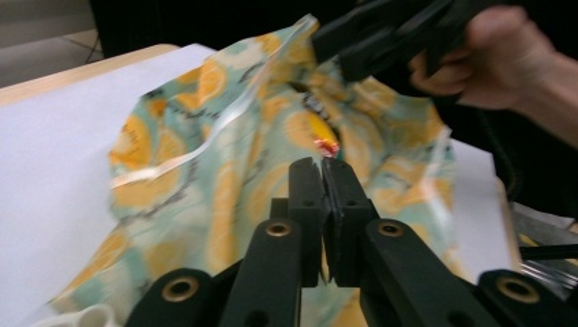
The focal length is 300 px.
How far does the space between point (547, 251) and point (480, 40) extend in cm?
123.7

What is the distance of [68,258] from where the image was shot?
195 millimetres

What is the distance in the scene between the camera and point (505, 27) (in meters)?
0.190

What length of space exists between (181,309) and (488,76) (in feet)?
0.926

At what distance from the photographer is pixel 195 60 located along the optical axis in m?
0.461

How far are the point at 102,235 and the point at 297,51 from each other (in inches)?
7.78

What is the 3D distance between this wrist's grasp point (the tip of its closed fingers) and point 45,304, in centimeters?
18.1

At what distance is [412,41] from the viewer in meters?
0.197

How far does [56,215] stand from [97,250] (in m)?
0.048

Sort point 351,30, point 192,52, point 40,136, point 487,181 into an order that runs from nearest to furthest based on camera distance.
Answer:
point 351,30
point 40,136
point 487,181
point 192,52

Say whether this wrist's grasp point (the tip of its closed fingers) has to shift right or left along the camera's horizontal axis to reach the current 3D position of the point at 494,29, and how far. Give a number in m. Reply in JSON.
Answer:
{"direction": "right", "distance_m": 0.123}

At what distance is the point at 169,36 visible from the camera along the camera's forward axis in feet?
4.166

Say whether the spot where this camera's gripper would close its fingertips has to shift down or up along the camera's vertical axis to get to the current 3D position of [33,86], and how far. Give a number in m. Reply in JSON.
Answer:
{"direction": "up", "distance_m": 0.099}

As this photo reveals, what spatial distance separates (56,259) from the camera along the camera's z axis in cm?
19.3

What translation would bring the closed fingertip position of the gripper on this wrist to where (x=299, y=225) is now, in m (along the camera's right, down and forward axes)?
(-0.008, 0.008, -0.041)

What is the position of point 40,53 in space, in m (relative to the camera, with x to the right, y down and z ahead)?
(-1.201, -0.530, 1.420)

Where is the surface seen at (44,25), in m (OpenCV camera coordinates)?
(-1.079, -0.611, 1.299)

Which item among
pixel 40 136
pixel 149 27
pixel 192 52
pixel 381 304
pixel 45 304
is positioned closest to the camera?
pixel 381 304

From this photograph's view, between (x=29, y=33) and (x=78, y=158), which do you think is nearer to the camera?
(x=78, y=158)

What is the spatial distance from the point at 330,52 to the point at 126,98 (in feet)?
0.833

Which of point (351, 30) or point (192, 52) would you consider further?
point (192, 52)

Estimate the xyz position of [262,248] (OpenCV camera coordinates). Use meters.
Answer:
(-0.005, 0.018, 0.063)

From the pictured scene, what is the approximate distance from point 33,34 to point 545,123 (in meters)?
1.765

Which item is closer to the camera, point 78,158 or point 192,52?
point 78,158

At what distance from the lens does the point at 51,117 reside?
29.4 cm

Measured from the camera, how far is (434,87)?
249mm

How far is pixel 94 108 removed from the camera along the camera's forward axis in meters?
0.320
